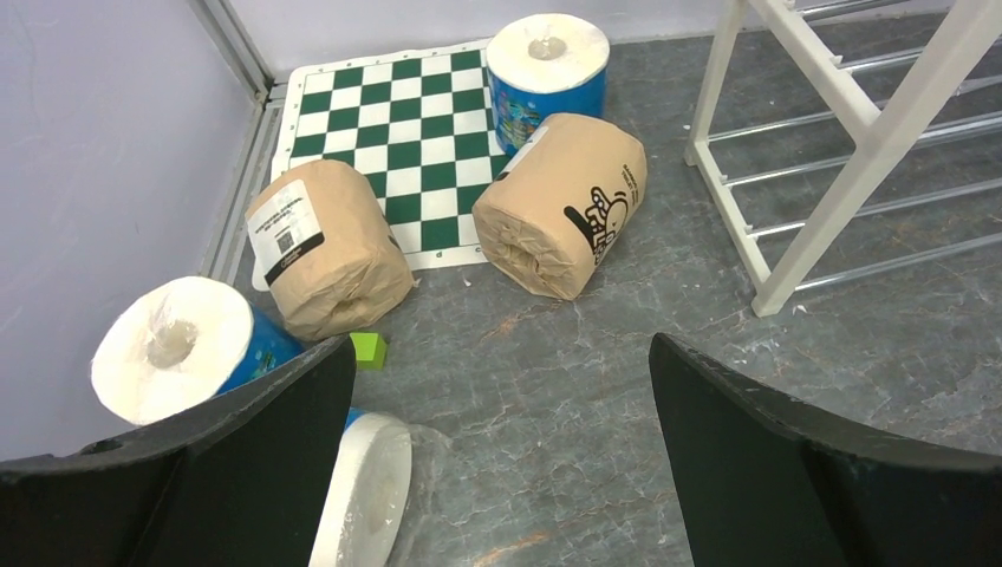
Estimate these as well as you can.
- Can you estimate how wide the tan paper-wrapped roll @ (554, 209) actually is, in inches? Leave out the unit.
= 4.0
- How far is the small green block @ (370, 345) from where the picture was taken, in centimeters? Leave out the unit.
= 41.8
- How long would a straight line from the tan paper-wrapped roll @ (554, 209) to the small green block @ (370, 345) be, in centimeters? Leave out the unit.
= 18.5
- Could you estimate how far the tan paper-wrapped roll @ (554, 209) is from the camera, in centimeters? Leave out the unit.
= 37.5
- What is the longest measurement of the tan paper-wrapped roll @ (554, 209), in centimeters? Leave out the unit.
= 14.9
